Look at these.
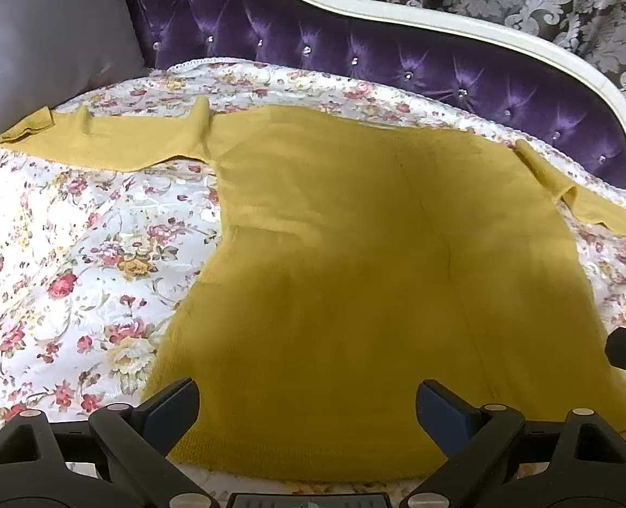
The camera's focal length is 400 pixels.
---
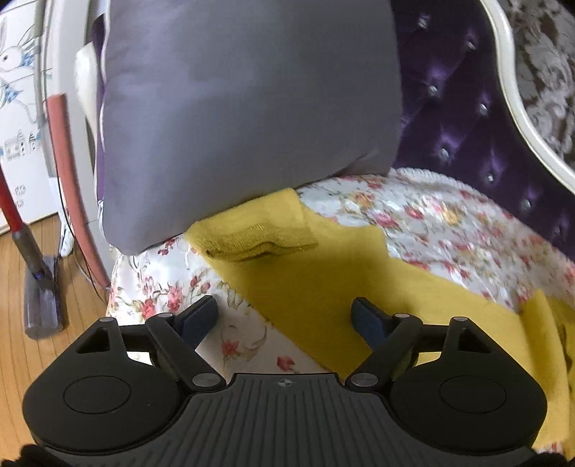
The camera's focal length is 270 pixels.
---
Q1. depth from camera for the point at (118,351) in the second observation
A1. 6.5 cm

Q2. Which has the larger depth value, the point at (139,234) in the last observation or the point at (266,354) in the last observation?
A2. The point at (139,234) in the last observation

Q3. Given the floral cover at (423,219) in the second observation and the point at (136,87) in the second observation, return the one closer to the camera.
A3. The point at (136,87) in the second observation

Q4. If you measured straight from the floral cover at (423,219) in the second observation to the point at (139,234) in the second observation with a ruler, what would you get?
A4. 26.2 cm

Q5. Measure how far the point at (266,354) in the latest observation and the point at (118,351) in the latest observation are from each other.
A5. 7.9 cm

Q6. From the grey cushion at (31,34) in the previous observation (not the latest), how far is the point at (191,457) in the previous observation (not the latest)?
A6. 57.5 cm

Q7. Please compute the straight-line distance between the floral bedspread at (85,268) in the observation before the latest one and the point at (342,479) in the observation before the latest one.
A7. 22.1 cm

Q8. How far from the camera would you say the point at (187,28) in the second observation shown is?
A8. 12.0 cm

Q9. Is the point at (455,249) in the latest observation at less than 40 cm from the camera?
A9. Yes

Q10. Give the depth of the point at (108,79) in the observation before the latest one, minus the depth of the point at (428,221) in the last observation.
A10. 29.0 cm

